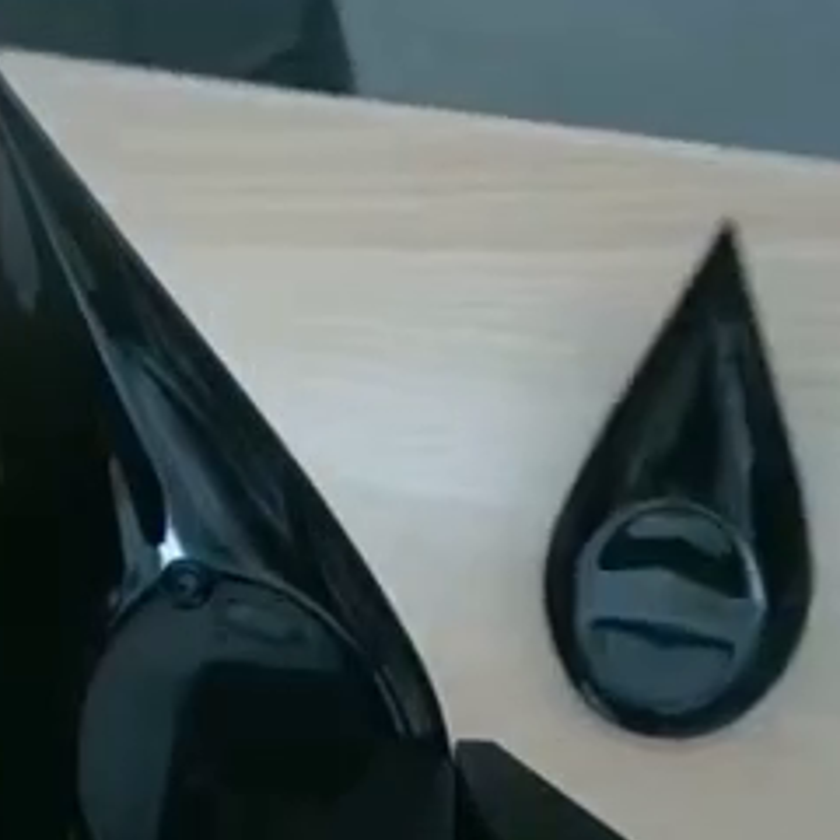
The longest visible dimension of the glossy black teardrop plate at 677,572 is 0.09 meters.
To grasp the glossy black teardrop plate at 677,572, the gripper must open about 0.04 meters.
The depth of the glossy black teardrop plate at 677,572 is 0.22 meters.
